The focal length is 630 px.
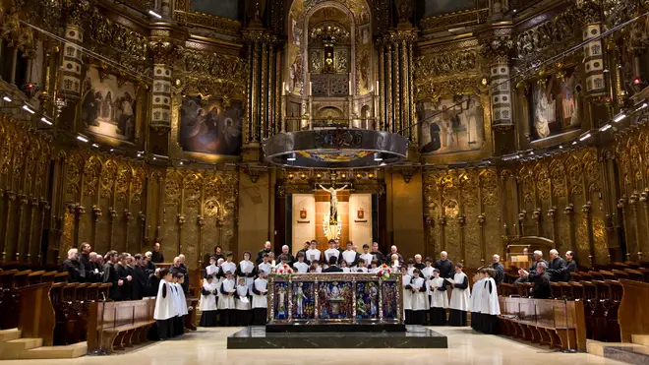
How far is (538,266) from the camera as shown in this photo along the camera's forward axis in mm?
13242

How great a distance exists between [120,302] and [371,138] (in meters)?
6.51

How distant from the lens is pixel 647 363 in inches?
353

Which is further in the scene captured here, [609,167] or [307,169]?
[307,169]

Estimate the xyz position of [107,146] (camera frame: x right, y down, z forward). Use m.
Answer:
(-6.88, -1.16, 19.88)

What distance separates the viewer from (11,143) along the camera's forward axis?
1482cm

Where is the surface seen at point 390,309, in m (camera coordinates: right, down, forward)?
(1.42, 2.72, 13.42)

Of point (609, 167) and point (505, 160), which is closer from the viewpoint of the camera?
point (609, 167)

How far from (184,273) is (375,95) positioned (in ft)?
36.7

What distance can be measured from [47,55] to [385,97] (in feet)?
38.4

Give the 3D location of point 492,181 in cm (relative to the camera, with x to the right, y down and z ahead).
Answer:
(585, -3, 2184)

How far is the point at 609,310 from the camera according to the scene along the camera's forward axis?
1127cm

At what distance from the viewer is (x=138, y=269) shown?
14.1 m

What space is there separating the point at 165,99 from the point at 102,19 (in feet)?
11.1

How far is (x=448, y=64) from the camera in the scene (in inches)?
909

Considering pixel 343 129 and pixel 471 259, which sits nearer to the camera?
pixel 343 129

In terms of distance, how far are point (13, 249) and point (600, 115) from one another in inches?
629

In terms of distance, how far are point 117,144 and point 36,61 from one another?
4.40 metres

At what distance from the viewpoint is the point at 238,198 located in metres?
22.8

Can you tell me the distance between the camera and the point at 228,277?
16828 millimetres

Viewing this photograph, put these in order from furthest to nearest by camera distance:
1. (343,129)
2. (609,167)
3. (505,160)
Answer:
(505,160) → (609,167) → (343,129)

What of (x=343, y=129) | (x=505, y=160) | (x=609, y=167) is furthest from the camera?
(x=505, y=160)

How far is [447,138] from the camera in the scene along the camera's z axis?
75.7 ft
